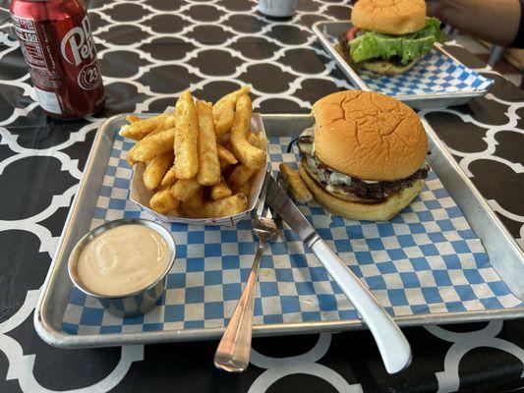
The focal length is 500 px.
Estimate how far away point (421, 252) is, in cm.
42.3
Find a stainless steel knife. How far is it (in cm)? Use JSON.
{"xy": [346, 282], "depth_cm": 35.6}
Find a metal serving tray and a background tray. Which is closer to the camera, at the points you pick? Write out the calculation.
Metal serving tray: pixel (415, 101), depth ≈ 59.9 cm
Background tray: pixel (417, 80), depth ≈ 68.4 cm
Compare the depths: 59.9 < 68.4
Closer to the camera: metal serving tray
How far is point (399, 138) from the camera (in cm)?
43.6
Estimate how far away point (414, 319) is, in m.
0.35
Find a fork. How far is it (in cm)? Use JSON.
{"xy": [244, 309], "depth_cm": 34.6}
